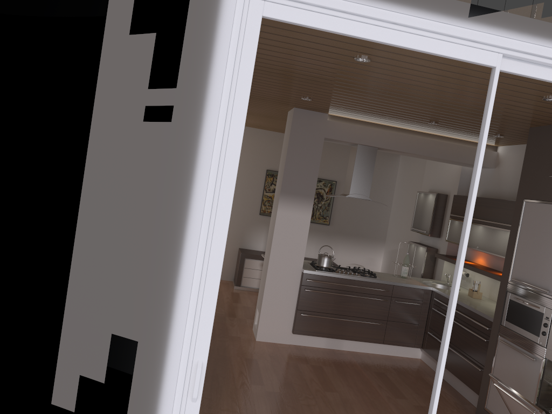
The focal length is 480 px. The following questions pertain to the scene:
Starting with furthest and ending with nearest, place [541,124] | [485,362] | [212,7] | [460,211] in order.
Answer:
[460,211] > [485,362] > [541,124] > [212,7]

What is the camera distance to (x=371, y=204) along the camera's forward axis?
866 centimetres

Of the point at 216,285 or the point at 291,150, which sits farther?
the point at 291,150

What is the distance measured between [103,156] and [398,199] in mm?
7240

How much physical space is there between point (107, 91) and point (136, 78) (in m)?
0.12

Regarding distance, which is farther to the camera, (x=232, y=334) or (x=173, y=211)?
(x=232, y=334)

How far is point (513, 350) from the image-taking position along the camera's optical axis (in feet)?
13.5

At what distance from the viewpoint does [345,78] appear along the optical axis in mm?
3628

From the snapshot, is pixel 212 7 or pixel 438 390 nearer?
pixel 212 7

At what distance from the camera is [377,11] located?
1934mm

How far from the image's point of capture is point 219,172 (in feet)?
6.26

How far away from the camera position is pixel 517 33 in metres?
2.02

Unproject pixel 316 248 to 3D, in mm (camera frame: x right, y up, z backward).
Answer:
(730, -749, -8569)

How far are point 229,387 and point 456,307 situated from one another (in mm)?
2583

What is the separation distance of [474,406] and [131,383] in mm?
3920

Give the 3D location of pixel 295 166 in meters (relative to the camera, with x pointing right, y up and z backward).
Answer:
(0.22, 0.46, -5.43)

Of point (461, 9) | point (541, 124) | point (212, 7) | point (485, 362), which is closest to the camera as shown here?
point (212, 7)

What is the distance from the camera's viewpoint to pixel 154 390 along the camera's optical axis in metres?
1.91

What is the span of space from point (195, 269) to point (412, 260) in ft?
18.1

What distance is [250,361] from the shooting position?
487 centimetres

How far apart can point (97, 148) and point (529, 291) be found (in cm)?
370

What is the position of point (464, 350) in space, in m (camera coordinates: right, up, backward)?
(1.92, -1.46, -4.87)

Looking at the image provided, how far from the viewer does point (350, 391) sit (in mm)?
4522
